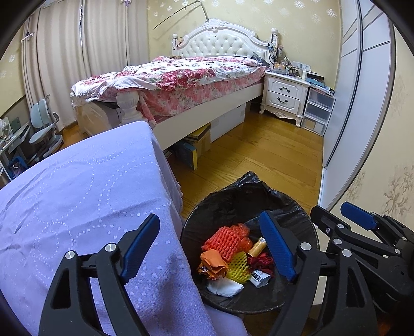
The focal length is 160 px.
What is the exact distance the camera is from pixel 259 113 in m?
1.803

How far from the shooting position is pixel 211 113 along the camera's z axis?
105.8cm

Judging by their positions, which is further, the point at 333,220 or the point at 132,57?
the point at 132,57

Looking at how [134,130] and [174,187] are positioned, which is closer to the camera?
[134,130]

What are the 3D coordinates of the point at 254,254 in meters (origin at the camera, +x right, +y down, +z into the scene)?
(0.101, 0.173, 0.298)

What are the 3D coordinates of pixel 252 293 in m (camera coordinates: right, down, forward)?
(0.082, 0.222, 0.224)

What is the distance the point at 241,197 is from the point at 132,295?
301 mm

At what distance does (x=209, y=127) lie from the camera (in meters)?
1.098

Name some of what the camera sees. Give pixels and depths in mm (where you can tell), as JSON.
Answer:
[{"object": "floral quilt", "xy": [181, 75], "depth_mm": 685}, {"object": "wardrobe door", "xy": [362, 103]}, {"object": "orange wrapper", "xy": [213, 262], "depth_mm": 226}, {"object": "dark red ribbon", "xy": [261, 261], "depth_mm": 279}, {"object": "black bag", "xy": [233, 199], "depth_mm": 355}, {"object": "white nightstand", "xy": [285, 96], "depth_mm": 1476}]

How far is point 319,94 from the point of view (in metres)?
1.267

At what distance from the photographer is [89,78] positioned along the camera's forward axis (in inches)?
48.55

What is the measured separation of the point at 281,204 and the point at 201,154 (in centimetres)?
87.3

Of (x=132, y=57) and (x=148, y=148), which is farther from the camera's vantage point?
(x=132, y=57)

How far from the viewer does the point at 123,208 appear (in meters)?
0.160

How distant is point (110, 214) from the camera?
0.153 metres

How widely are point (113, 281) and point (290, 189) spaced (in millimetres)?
1067

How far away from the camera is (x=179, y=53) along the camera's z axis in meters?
2.253

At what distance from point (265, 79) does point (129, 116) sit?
159.4cm
